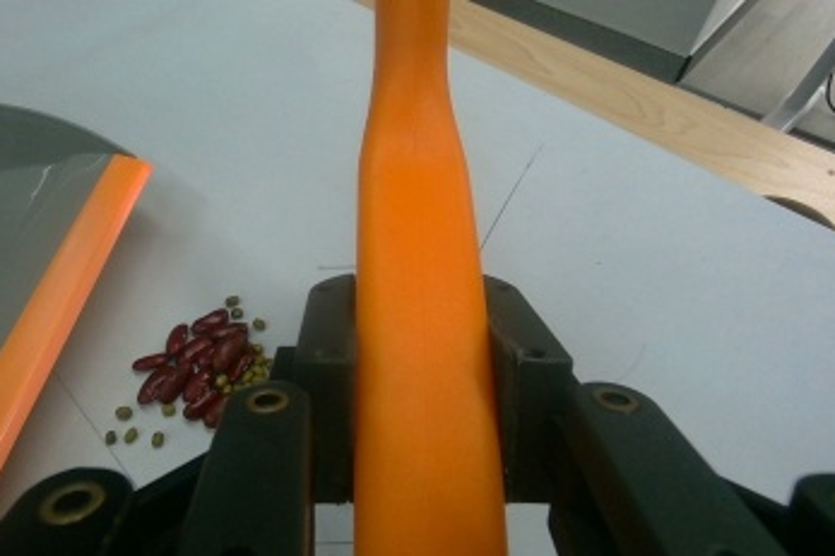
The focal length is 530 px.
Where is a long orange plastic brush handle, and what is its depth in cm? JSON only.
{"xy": [429, 499], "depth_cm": 7.4}
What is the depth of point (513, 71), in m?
0.366
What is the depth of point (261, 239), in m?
0.243
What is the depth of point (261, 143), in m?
0.285
